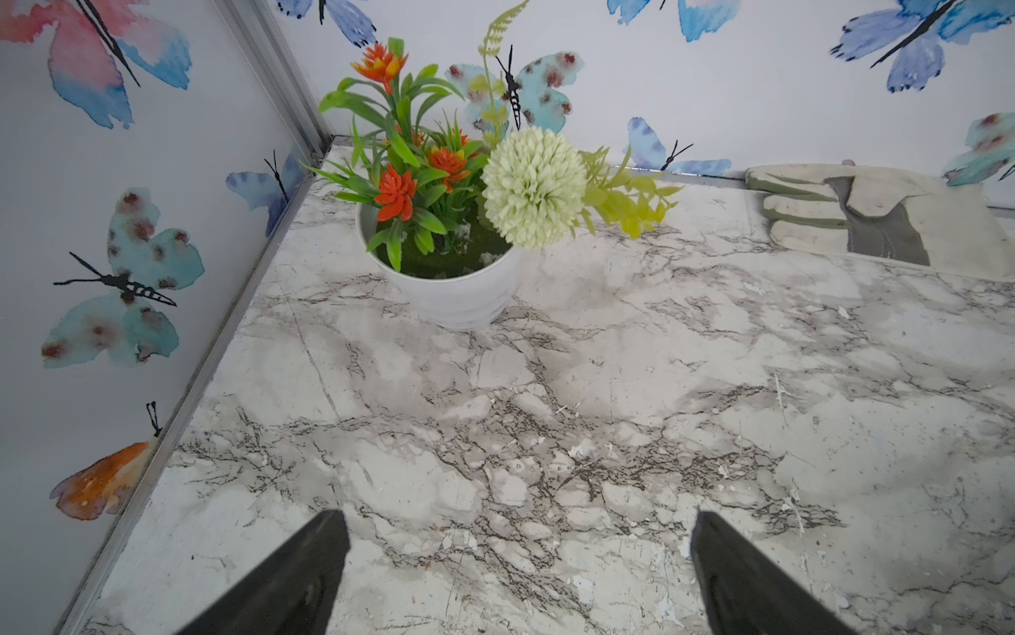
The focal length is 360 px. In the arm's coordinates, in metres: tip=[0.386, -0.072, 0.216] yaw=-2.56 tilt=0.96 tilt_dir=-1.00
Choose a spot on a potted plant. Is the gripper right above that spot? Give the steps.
Potted plant: at (463, 201)
Going straight down, the gripper lands at: (508, 527)
Error right in the picture ≈ -0.031 m
Error up in the picture ≈ 0.175 m
Picture right, in the arm's axes = (cos(yaw), sin(yaw)) = (cos(-2.56), sin(-2.56)) = (-0.836, -0.549)
Picture up, in the arm's axes = (-sin(yaw), cos(yaw)) = (0.549, -0.836)
Move = error right * picture right + error up * picture up = -0.031 * (-0.836, -0.549) + 0.175 * (0.549, -0.836) = (0.122, -0.129) m
New position = tip + move = (0.386, -0.072) + (0.122, -0.129) = (0.508, -0.201) m
Distance to move = sqrt(0.122^2 + (-0.129)^2) = 0.178 m
Lined up (within 0.02 m)? 0.178 >= 0.02, so no
